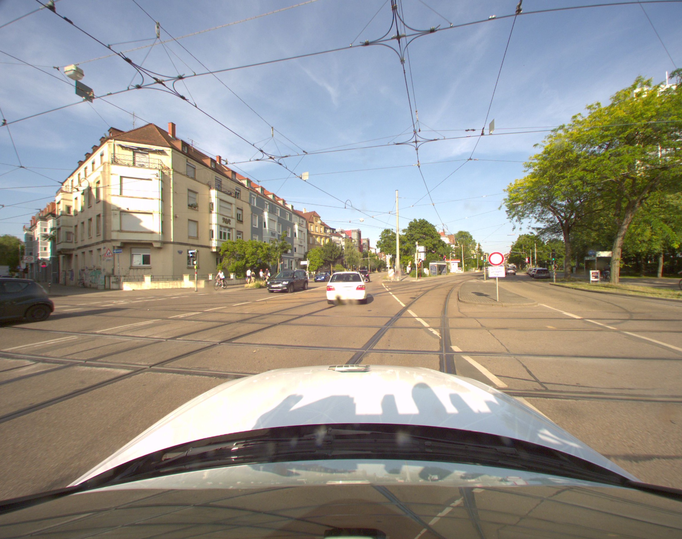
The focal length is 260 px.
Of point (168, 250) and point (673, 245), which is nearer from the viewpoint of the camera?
point (673, 245)

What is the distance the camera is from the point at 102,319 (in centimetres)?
846

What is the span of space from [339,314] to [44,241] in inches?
2372

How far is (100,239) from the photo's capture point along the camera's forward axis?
25177 mm

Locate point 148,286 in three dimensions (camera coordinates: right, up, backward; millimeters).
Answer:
(-16786, -1558, -21757)

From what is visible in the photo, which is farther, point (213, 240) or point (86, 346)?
point (213, 240)

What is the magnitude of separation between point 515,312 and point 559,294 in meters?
9.19

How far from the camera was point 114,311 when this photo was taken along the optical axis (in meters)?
10.5

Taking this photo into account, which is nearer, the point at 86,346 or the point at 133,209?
the point at 86,346

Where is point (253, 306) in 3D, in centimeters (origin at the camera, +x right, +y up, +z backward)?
(-413, -168, -1137)

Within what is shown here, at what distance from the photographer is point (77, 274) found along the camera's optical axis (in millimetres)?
30408

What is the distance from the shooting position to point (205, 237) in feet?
101

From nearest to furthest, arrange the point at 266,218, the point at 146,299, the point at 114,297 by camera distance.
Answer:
the point at 146,299, the point at 114,297, the point at 266,218

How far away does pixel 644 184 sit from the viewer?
59.9ft

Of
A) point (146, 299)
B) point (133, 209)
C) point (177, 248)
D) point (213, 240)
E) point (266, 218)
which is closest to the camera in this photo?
point (146, 299)

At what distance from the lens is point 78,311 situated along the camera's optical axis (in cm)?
1051

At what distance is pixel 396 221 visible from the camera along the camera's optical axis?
104 ft

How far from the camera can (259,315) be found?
8836 millimetres

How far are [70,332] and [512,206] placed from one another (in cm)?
3833

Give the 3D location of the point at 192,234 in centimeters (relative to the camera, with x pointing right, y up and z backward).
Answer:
(-1751, 375, -2911)

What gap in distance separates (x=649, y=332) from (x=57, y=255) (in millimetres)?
60477

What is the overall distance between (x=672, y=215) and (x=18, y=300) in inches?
1351

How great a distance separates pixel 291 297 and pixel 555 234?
38.3 m
